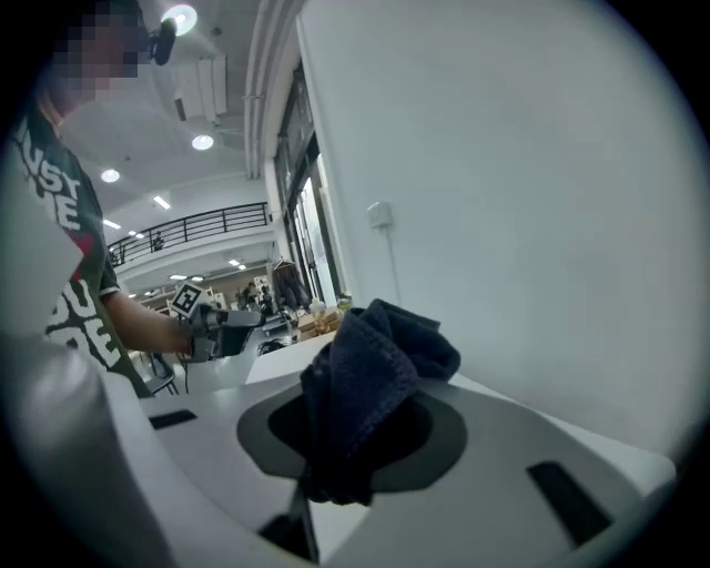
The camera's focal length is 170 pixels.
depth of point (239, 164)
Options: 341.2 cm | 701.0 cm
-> 341.2 cm
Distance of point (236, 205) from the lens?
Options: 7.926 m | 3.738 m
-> 3.738 m
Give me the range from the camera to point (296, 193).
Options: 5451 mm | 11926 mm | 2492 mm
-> 2492 mm
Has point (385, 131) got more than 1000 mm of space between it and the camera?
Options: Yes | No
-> No
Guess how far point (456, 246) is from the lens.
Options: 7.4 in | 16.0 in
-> 16.0 in
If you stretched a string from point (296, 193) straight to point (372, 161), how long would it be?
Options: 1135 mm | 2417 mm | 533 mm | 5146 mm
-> 2417 mm
